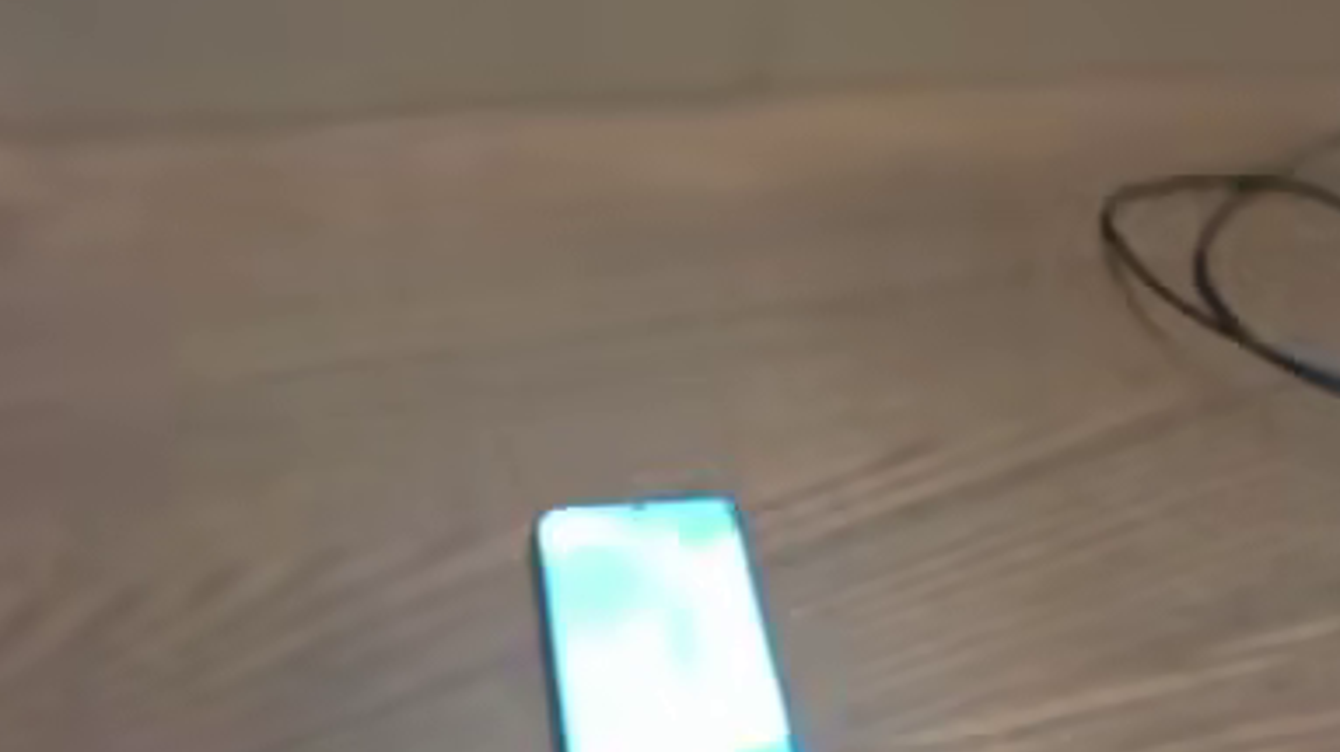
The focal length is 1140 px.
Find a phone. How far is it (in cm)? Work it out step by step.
Pixel: (676, 725)
Edge pixels: (556, 740), (785, 707)
Apparent size = sqrt((785 - 556)^2 + (740 - 707)^2) = 231 px
Actual size: about 7.6 cm
Depth = focal length * actual size / apparent size = 1140 * 7.6 / 231 = 37.5 cm
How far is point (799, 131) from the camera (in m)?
0.606
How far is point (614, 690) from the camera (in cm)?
37.4
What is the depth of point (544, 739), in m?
0.368
